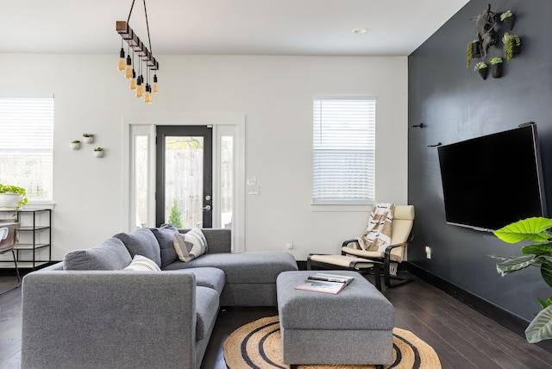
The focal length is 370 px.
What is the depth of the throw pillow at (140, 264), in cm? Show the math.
Opposite edges: (127, 265), (161, 270)
Actual size ≈ 23.6 cm
Size in pixels = √((161 − 127)² + (270 − 265)²) = 34 px
Depth = focal length × actual size ÷ size in pixels = 370 × 23.6 ÷ 34 = 256.8 cm
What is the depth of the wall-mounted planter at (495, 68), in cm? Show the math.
Opposite edges: (496, 56), (496, 78)
Actual size ≈ 18.4 cm
Size in pixels = 78 − 56 = 22 px
Depth = focal length × actual size ÷ size in pixels = 370 × 18.4 ÷ 22 = 309.5 cm
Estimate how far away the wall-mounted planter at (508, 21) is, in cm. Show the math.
Opposite edges: (509, 10), (509, 30)
Actual size ≈ 16.5 cm
Size in pixels = 30 − 10 = 20 px
Depth = focal length × actual size ÷ size in pixels = 370 × 16.5 ÷ 20 = 305.2 cm
